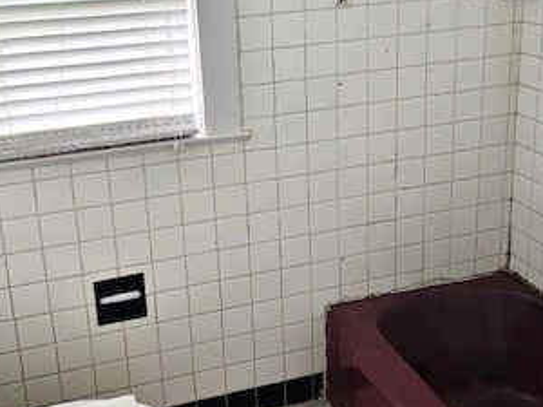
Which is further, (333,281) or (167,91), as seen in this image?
(333,281)

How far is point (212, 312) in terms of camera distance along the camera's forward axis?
2579mm

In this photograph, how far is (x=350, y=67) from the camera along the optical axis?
95.3 inches

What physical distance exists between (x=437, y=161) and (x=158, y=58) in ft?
3.48

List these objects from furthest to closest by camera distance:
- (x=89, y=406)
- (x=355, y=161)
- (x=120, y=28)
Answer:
(x=355, y=161)
(x=120, y=28)
(x=89, y=406)

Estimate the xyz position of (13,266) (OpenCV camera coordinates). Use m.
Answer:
(-0.80, 0.19, 2.29)

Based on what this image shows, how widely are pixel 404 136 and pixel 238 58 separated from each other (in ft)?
2.19

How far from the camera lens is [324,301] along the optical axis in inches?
107

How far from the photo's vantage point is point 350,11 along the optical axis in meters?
2.36

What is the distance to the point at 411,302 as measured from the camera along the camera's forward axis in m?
2.72

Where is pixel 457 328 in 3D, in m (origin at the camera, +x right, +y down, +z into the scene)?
(0.67, 0.45, 2.78)

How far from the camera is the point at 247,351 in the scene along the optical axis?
2.69 m

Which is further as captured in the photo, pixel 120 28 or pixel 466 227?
pixel 466 227

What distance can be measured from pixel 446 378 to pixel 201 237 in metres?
1.05

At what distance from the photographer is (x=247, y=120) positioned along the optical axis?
2373 mm

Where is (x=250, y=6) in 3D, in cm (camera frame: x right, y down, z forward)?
(-6, -61, 225)

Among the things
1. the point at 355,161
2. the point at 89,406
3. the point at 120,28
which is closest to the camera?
the point at 89,406

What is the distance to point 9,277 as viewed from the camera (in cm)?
230

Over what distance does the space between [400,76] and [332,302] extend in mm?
842

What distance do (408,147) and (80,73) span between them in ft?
3.74

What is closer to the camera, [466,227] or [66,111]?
[66,111]

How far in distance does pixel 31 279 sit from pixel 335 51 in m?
1.20

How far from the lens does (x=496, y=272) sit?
2910 mm
